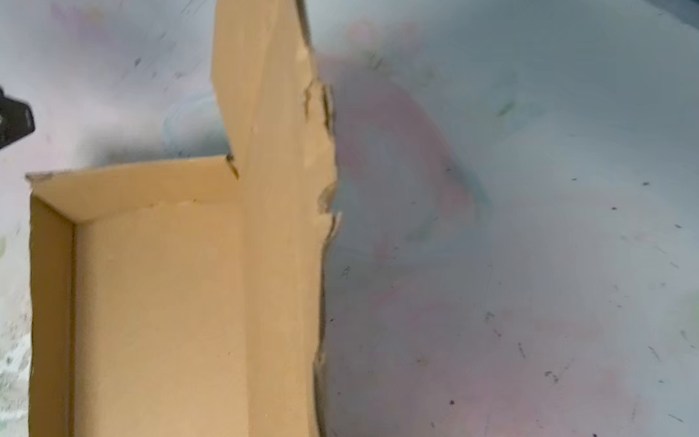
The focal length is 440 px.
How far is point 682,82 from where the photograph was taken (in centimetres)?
33.8

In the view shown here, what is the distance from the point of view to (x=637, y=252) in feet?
1.027

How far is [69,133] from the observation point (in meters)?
0.394

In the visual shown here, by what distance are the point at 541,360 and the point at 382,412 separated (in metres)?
0.117

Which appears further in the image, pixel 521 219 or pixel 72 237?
pixel 72 237

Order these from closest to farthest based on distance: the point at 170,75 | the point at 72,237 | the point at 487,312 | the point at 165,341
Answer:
the point at 487,312
the point at 165,341
the point at 72,237
the point at 170,75

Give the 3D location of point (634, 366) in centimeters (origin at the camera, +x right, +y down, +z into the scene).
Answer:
(19.4, 9.6, 29.5)

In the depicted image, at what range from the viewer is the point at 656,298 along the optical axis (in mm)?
304

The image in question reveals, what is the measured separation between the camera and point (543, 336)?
30.6cm

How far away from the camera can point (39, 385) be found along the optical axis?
307 millimetres

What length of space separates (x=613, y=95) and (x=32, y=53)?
49.4 cm

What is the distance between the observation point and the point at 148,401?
326 mm

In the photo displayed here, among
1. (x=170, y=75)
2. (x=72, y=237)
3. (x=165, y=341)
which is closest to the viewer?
(x=165, y=341)

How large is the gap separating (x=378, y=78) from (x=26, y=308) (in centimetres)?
34.7

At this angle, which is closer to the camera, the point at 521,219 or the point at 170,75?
the point at 521,219

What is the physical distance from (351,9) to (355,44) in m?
0.029

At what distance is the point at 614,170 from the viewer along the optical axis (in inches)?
12.94

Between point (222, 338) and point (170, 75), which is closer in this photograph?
point (222, 338)

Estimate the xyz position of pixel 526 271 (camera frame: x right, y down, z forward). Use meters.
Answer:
(0.127, 0.038, 0.318)

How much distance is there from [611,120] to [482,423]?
22.6cm

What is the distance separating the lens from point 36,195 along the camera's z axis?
33.3 cm

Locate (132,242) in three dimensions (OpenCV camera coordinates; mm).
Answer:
(-180, 20, 359)

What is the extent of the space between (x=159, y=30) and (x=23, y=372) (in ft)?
0.981
